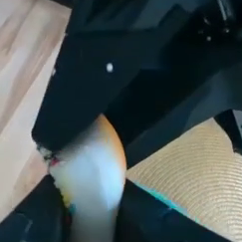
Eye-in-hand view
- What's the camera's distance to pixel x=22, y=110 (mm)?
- 399 millimetres, roughly.
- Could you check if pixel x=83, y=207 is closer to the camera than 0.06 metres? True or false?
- False
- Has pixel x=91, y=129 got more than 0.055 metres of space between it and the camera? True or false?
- True
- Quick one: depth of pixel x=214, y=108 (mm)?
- Its depth is about 116 millimetres.
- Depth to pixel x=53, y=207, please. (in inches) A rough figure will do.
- Estimated at 3 inches.
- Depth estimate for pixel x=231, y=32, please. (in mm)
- 122 millimetres from the camera.
